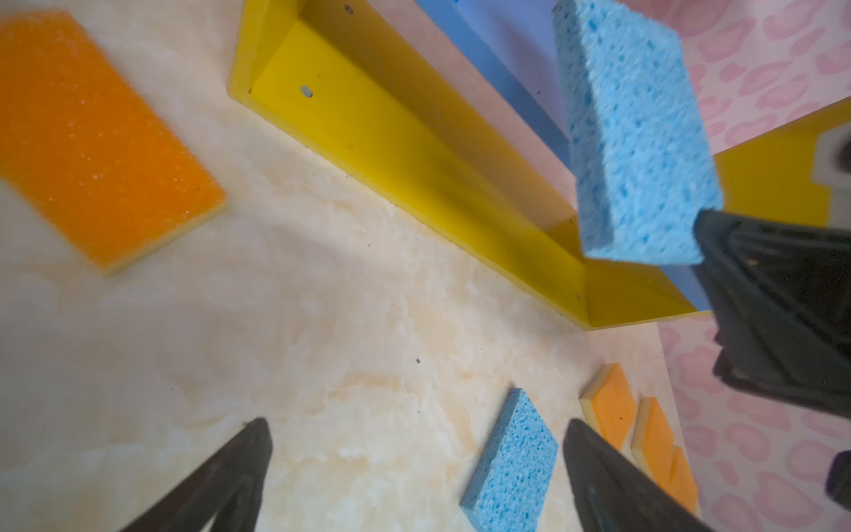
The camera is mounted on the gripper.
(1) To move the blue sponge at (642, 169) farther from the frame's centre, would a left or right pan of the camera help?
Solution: Left.
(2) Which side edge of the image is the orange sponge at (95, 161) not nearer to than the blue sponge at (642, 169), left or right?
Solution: Right.
